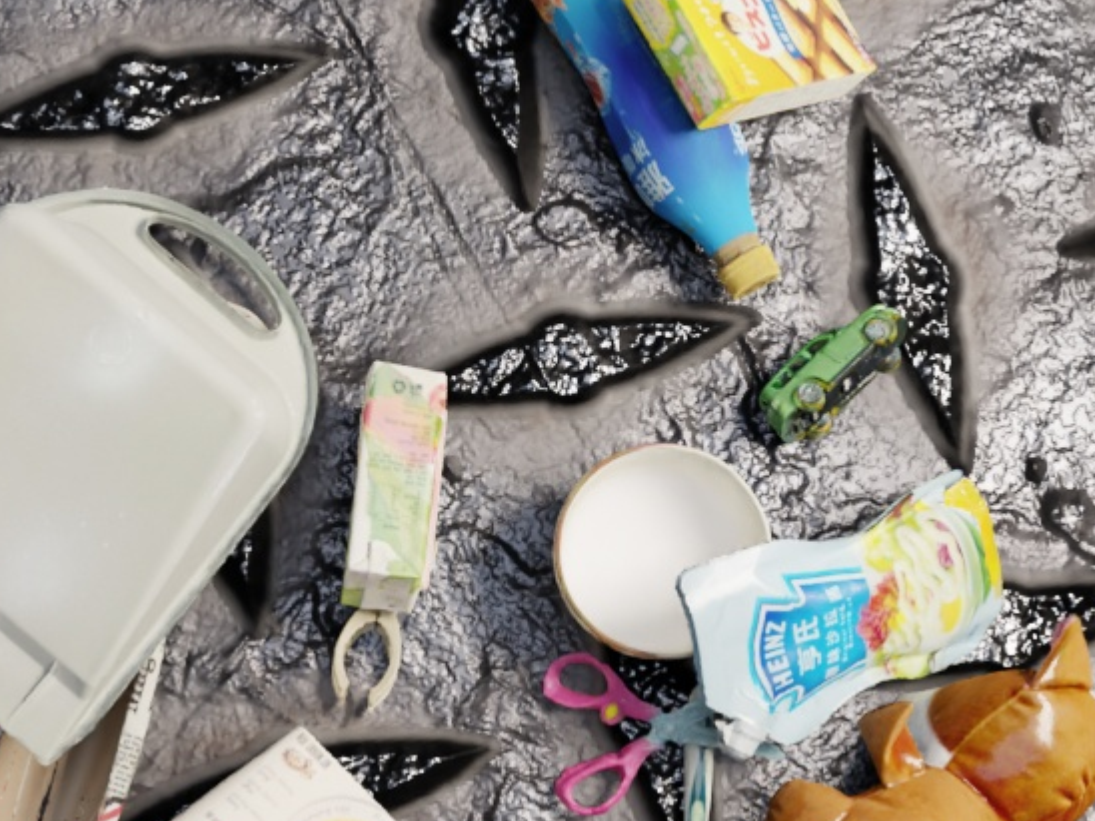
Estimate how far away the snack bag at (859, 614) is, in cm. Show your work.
Edge pixels: (697, 672), (1000, 560)
Physical size across the line of sight: about 16.7 cm
Apparent size = sqrt((1000 - 697)^2 + (672 - 560)^2) = 323 px
Focal length: about 1830 px
Distance from the camera = focal length * physical size / apparent size = 1830 * 16.7 / 323 = 94.6 cm
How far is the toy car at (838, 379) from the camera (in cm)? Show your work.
Edge pixels: (771, 432), (897, 310)
Physical size across the line of sight: about 9.6 cm
Apparent size = sqrt((897 - 771)^2 + (432 - 310)^2) = 175 px
Distance from the camera = focal length * physical size / apparent size = 1830 * 9.6 / 175 = 100.4 cm
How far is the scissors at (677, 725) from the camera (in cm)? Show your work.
Edge pixels: (543, 677), (782, 756)
Physical size across the line of sight: about 13.4 cm
Apparent size = sqrt((782 - 543)^2 + (756 - 677)^2) = 252 px
Distance from the camera = focal length * physical size / apparent size = 1830 * 13.4 / 252 = 97.3 cm
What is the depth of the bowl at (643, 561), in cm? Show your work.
Edge pixels: (718, 457), (596, 639)
Physical size across the line of sight: about 11.6 cm
Apparent size = sqrt((718 - 596)^2 + (639 - 457)^2) = 219 px
Distance from the camera = focal length * physical size / apparent size = 1830 * 11.6 / 219 = 96.9 cm
